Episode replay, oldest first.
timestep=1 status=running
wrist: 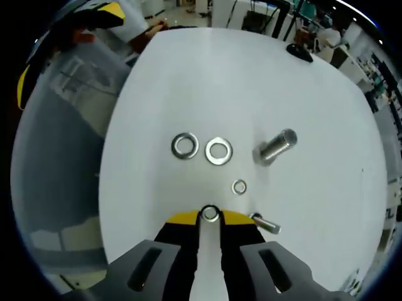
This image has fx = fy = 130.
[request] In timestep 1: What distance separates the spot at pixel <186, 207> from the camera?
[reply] 14.5 centimeters
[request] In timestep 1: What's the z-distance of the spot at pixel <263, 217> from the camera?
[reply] 14.1 centimeters
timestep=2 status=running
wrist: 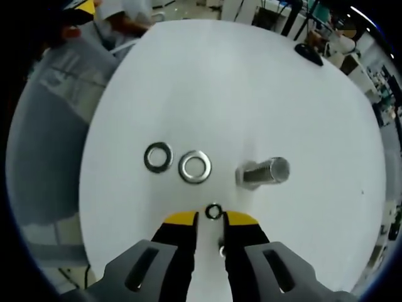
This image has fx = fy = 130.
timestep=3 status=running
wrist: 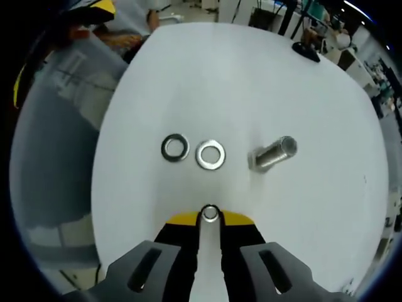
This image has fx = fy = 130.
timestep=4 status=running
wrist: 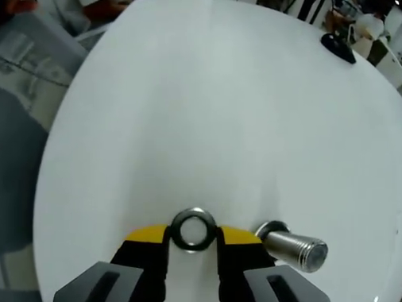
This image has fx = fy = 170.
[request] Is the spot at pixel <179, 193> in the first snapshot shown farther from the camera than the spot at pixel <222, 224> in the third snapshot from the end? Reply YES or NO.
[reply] YES
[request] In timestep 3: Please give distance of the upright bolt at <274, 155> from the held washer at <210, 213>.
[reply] 8.9 centimeters
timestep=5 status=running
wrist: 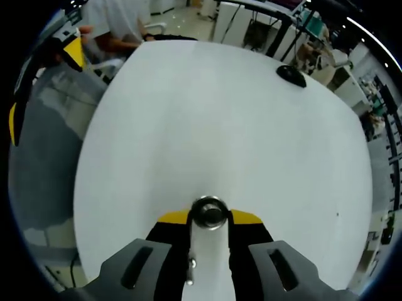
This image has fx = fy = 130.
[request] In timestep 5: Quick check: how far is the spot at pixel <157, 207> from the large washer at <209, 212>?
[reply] 8.6 centimeters
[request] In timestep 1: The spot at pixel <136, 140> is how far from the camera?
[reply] 17.0 centimeters
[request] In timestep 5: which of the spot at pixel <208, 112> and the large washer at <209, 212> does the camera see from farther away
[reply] the spot at pixel <208, 112>
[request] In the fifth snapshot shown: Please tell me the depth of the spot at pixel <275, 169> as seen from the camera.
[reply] 19.1 centimeters
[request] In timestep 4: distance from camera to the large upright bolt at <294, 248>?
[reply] 7.2 centimeters
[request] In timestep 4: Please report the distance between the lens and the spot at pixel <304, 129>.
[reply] 14.8 centimeters
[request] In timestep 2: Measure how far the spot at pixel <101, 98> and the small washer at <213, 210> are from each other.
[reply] 24.0 centimeters
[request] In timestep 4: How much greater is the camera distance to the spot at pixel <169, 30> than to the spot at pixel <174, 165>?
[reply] 6.0 centimeters
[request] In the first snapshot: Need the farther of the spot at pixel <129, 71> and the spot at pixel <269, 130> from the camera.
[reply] the spot at pixel <129, 71>
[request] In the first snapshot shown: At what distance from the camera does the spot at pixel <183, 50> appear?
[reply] 23.2 centimeters
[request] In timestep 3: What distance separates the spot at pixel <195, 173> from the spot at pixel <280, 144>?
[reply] 9.4 centimeters
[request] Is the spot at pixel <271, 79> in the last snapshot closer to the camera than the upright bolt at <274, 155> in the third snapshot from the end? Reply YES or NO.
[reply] NO
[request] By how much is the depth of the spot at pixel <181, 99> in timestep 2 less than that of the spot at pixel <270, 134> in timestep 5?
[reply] 5.3 centimeters
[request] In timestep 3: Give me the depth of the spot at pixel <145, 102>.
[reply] 17.3 centimeters
